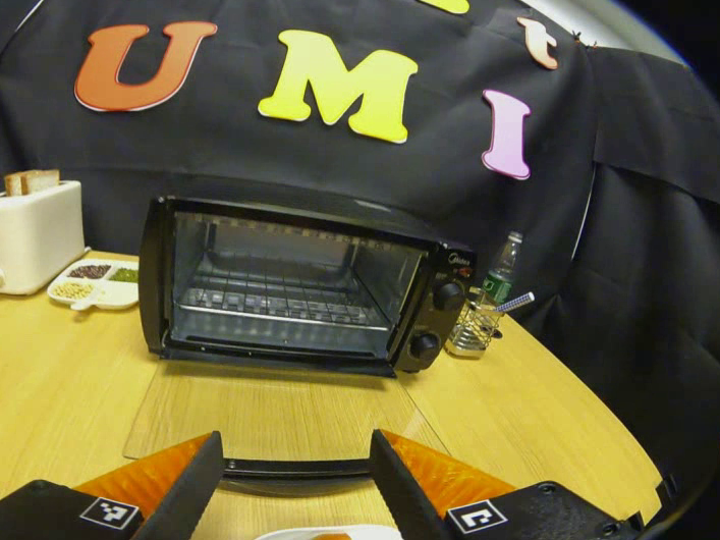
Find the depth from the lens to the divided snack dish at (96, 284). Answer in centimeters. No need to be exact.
34cm
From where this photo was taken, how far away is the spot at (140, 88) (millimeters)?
438mm
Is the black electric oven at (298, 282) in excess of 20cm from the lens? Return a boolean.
True
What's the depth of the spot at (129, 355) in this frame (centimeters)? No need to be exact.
26cm
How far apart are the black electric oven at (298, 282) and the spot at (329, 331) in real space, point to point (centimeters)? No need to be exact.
13cm
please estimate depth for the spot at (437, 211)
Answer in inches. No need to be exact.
29in
